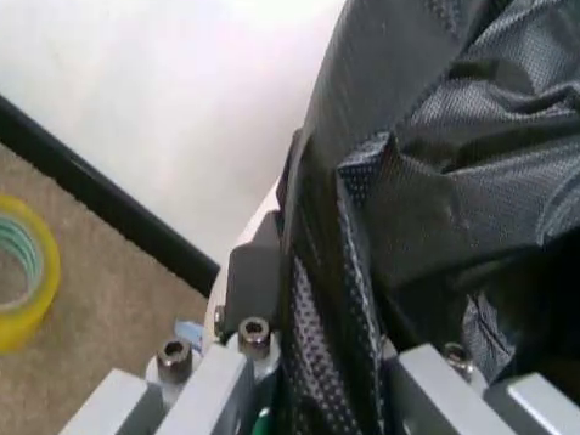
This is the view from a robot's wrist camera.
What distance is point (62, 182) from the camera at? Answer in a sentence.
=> The distance between the lens and point (62, 182) is 46.9 centimetres.
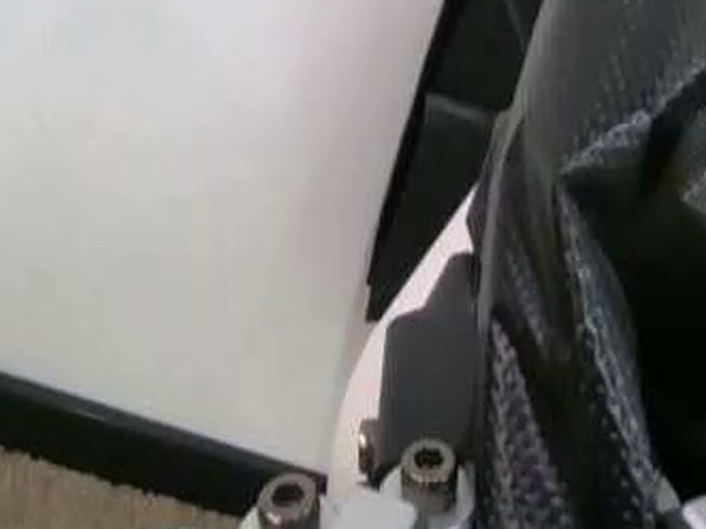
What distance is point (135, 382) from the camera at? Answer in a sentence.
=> The distance between the lens and point (135, 382) is 50.3 centimetres.
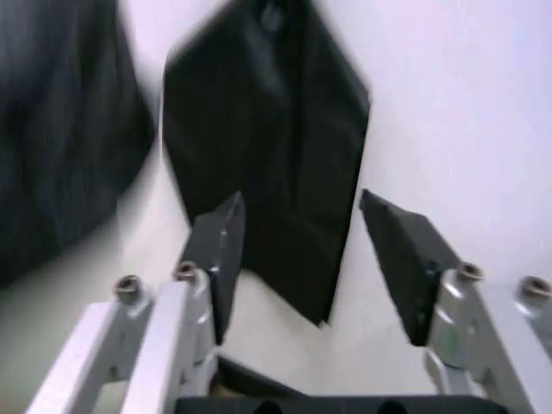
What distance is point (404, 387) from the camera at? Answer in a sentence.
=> The distance between the lens and point (404, 387) is 45.9 centimetres.
